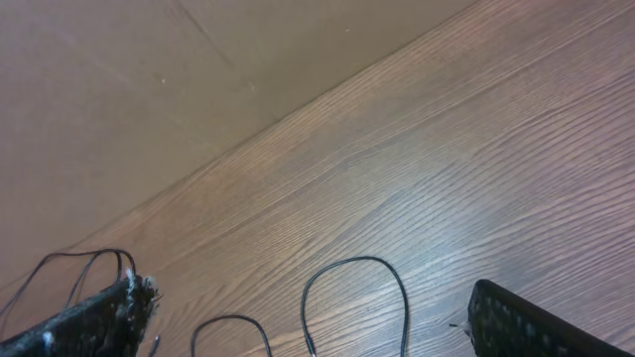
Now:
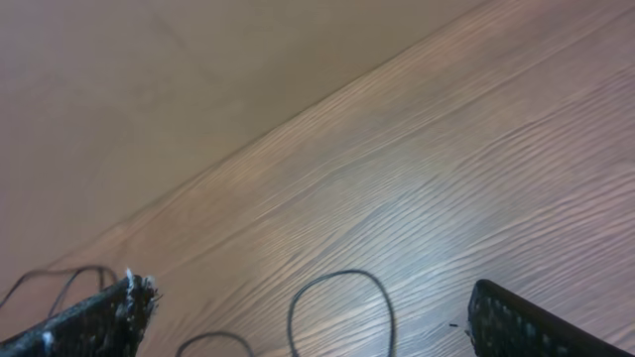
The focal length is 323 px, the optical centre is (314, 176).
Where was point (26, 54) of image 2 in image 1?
[46, 37]
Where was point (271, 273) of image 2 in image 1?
[285, 258]
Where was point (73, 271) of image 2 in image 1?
[92, 253]
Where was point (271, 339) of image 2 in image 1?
[284, 323]
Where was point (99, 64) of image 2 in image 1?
[116, 48]
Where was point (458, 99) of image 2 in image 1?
[478, 84]
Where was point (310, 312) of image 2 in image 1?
[323, 297]
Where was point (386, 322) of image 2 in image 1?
[400, 309]
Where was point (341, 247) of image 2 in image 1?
[356, 233]
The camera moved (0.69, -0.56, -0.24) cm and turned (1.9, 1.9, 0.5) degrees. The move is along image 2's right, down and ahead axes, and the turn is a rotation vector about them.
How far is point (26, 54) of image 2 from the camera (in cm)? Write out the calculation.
Match in image 1: (46, 37)
Lens distortion: small
With the camera's turn undone = (46, 37) rotated by (-1.9, -1.9, -0.5) degrees = (30, 48)
Parallax in y = 48 − 54 = -6 px, too small to triangulate
Estimated depth ≈ 38.5 cm
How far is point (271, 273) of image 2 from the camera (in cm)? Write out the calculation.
Match in image 1: (285, 258)
Lens distortion: small
With the camera's turn undone = (285, 258) rotated by (-1.9, -1.9, -0.5) degrees = (275, 270)
Parallax in x = 275 − 271 = 4 px, too small to triangulate
Estimated depth ≈ 55.6 cm
